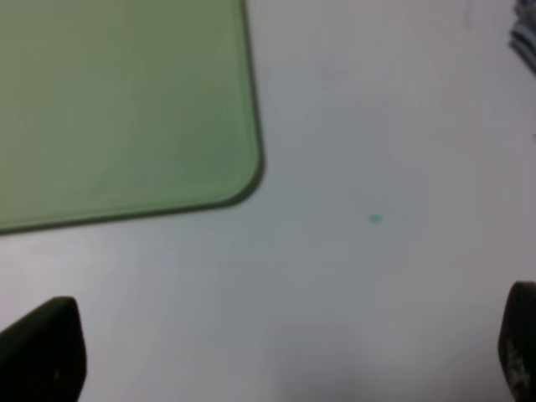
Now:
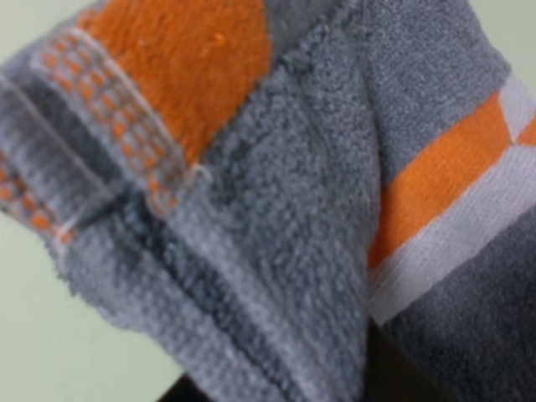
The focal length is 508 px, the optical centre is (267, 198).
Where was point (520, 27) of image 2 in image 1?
out of view
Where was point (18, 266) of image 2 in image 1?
out of view
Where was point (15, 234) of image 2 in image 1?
out of view
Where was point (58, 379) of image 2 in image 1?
out of view
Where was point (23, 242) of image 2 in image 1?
out of view
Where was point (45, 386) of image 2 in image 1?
out of view
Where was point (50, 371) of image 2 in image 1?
out of view
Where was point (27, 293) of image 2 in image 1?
out of view
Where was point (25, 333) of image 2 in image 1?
out of view
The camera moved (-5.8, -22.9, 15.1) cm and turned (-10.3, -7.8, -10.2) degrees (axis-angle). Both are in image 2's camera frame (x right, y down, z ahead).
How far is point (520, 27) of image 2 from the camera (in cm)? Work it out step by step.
Same point in image 1: out of view, so can't triangulate
Depth by eye ≈ 20.5 cm
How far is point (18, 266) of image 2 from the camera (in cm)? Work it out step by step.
Same point in image 1: out of view, so can't triangulate
Depth by eye ≈ 20.5 cm
